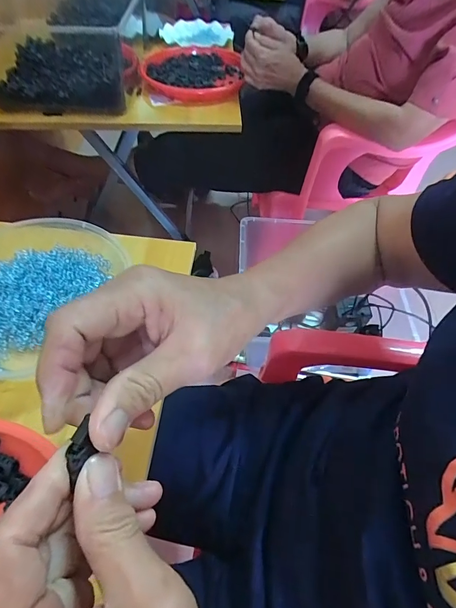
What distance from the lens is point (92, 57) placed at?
2.667 ft

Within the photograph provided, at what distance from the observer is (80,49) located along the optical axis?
81.2cm

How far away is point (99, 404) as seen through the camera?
15.9cm

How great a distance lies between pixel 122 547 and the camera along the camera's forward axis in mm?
138

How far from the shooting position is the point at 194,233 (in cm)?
140.9

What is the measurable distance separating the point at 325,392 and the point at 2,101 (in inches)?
30.46

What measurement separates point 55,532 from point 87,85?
0.75 metres

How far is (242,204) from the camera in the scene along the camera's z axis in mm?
1267

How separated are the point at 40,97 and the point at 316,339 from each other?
26.33 inches

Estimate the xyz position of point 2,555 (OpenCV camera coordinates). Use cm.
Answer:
(-7.6, 8.5, 12.2)

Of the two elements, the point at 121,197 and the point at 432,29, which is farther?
the point at 121,197

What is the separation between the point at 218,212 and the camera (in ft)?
4.30

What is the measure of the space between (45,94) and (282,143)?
1.573 ft

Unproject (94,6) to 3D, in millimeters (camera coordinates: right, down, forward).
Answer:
(-336, -749, 912)

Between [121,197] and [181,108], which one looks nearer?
[181,108]

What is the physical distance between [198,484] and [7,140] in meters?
1.19

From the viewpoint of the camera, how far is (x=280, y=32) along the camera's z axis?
0.70 m

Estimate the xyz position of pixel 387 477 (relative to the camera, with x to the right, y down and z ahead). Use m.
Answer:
(0.106, 0.115, 0.241)

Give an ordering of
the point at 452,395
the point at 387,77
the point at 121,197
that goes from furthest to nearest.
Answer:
the point at 121,197 > the point at 387,77 > the point at 452,395

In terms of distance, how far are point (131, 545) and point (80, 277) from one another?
284 mm

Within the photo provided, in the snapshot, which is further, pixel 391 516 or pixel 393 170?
pixel 393 170

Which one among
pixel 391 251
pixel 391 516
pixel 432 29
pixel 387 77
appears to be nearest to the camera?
pixel 391 516

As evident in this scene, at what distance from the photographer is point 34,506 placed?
0.442 ft
